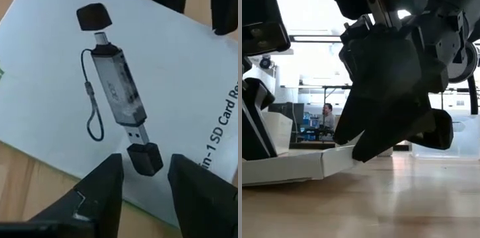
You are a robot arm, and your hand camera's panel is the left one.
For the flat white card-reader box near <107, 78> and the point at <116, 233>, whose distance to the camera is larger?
The flat white card-reader box near <107, 78>
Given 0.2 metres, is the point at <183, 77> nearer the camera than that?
Yes
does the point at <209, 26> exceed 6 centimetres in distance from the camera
Yes
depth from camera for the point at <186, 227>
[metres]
Roughly 0.085 metres
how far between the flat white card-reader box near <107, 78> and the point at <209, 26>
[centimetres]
Roughly 4.9 centimetres
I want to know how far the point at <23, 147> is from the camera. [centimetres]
Roughly 9.7 centimetres
